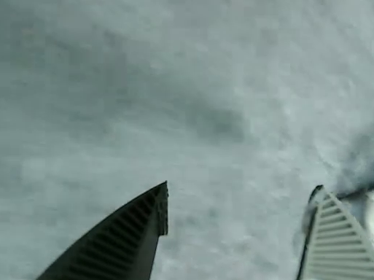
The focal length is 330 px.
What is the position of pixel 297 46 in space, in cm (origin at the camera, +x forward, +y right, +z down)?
(13.5, 4.5, -3.8)

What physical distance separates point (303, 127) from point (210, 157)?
0.04 m

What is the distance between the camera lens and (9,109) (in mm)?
149

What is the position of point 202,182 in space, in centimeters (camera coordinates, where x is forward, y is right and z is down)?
(15.6, 0.8, 2.0)

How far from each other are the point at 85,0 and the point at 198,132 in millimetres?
72

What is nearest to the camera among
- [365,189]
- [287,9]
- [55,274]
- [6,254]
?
[55,274]

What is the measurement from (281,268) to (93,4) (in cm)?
15.3

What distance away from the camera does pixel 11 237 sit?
17.1cm

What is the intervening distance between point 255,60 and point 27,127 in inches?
4.16

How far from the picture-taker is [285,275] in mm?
171

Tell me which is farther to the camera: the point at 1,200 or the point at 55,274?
the point at 1,200

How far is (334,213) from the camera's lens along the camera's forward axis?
0.343 ft

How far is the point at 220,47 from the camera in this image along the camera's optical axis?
0.447 ft

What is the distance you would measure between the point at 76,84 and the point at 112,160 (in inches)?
1.49

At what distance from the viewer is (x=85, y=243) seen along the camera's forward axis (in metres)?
0.09

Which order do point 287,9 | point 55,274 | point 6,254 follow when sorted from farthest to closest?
point 6,254
point 287,9
point 55,274

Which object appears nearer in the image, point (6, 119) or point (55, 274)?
point (55, 274)

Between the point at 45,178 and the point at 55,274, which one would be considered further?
the point at 45,178

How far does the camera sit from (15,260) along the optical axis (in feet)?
0.58

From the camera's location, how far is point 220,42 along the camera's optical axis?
0.14m

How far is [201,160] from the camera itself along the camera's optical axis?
152mm

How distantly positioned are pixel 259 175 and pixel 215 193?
22 millimetres

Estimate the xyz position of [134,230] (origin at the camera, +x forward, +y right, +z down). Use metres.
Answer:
(0.104, -0.017, 0.029)
